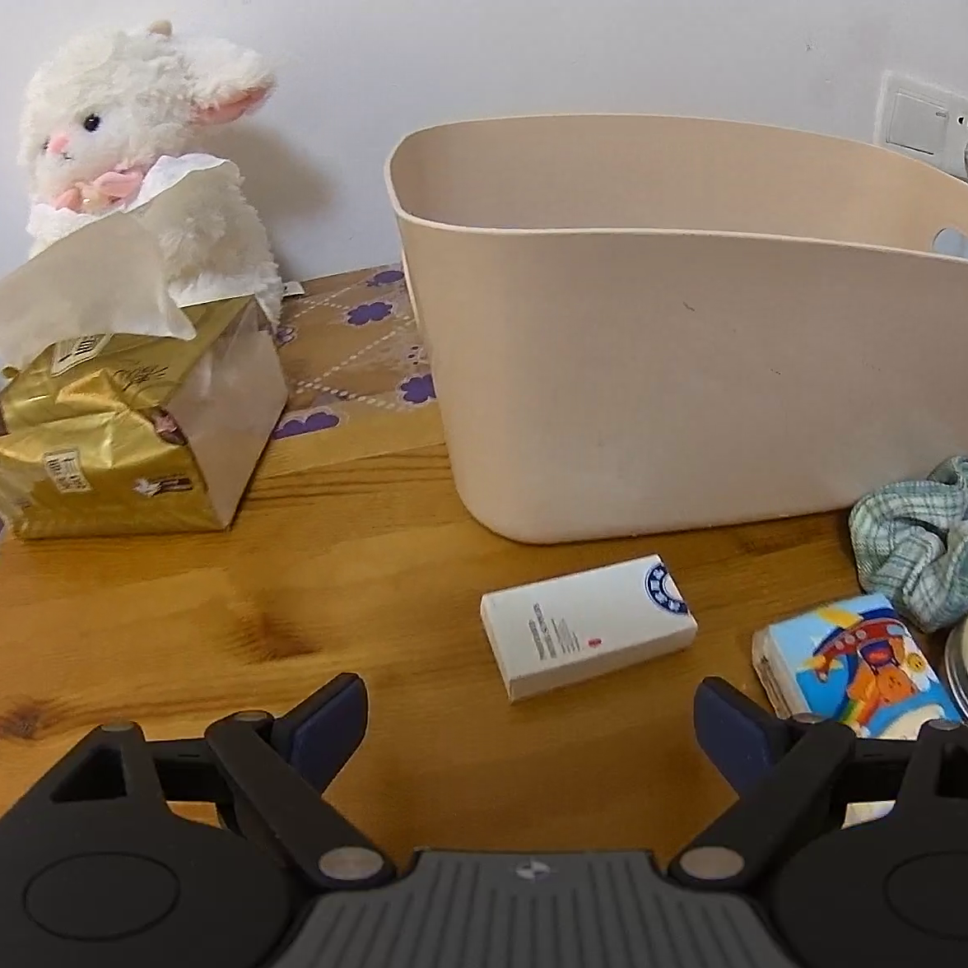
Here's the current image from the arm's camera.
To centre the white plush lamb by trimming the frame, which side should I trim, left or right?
right
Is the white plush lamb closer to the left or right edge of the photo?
left
